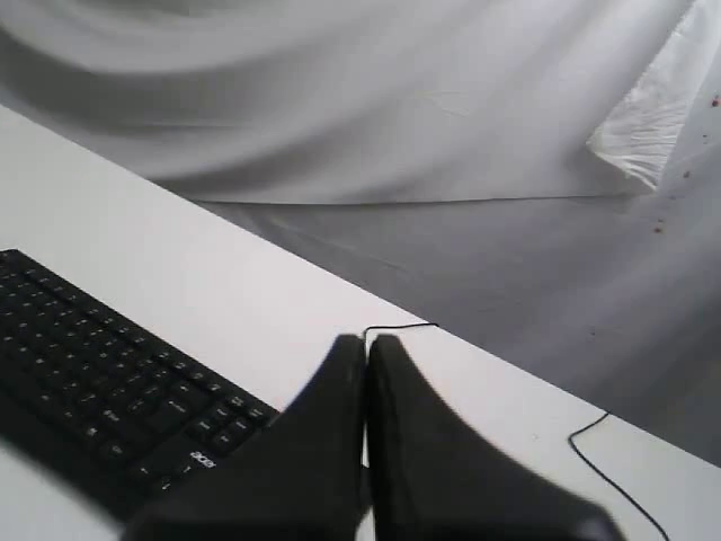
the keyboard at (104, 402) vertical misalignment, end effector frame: 7.0 inches down
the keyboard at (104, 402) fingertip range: 14.1 inches
